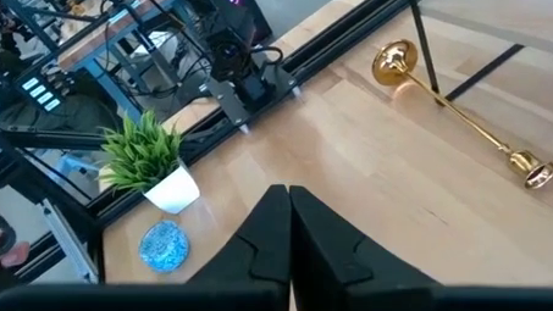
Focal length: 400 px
> Figure out whether the surface at column 332, row 20 or the surface at column 40, row 26 is nearer the camera.
the surface at column 332, row 20
> I need to know which of the surface at column 243, row 254 and the surface at column 468, row 150 is farther from the camera.
the surface at column 468, row 150
> Say the depth of the surface at column 92, row 123. Give it in inches.
82 inches
> Could you work out the distance between the surface at column 468, row 150 and the surface at column 332, row 20 in inches?
17 inches
> If I'm looking through this camera, how far away is the surface at column 233, row 162 in inches?
24 inches
